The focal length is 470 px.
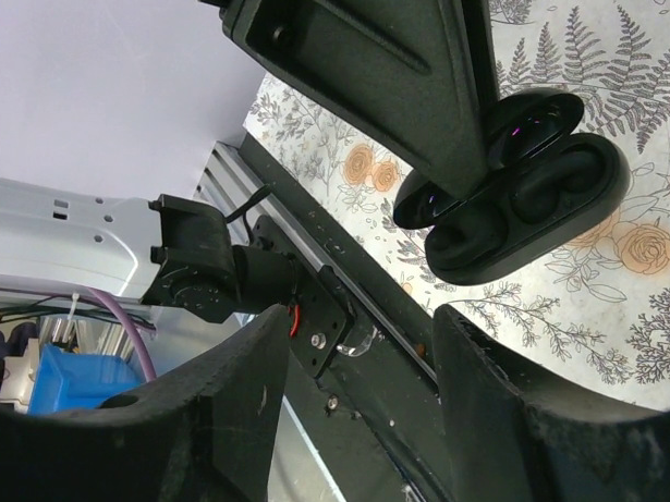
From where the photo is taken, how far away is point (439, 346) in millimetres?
133

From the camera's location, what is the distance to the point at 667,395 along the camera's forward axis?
21.9 cm

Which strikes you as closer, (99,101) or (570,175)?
(570,175)

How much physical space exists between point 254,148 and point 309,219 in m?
0.19

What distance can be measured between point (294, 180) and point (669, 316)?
389mm

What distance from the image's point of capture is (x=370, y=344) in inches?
14.87

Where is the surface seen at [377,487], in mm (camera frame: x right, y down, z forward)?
(32, 174, 342)

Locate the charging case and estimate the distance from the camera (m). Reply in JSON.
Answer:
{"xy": [538, 215], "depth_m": 0.135}

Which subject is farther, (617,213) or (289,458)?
(289,458)

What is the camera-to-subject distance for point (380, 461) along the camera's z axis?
1.129 ft

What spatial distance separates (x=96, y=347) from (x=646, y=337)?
0.97 meters

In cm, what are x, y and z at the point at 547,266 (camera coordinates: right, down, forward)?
(13.0, 0.9, 27.9)

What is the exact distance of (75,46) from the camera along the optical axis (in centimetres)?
55.2

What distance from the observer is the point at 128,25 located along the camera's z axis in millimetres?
565

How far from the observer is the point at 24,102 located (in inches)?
21.94

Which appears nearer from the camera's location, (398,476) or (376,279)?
(398,476)

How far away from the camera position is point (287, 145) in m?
0.54

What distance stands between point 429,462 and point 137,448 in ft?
0.99
